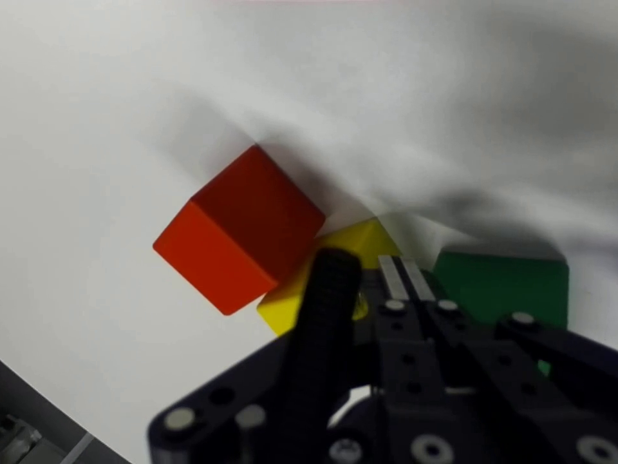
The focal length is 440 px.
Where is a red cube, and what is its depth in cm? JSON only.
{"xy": [238, 232], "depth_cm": 18.3}
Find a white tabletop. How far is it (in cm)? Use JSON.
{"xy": [45, 141], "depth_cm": 28.8}
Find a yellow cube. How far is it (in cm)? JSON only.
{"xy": [364, 242], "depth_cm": 19.4}
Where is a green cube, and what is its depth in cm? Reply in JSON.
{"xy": [503, 284], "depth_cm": 17.4}
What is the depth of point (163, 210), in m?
0.274
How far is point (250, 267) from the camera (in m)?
0.184
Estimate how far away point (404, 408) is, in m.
0.079
